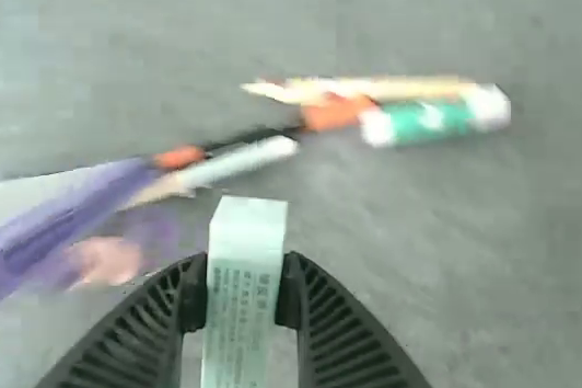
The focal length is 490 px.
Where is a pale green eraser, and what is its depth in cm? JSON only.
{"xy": [239, 309], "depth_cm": 12.4}
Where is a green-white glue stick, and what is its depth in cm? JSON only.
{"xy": [430, 117], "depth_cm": 29.7}
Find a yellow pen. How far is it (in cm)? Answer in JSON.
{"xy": [353, 89], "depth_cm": 31.2}
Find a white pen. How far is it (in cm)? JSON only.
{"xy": [239, 158], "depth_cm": 31.6}
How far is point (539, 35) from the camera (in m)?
0.304
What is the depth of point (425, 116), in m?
0.297
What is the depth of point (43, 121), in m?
0.336
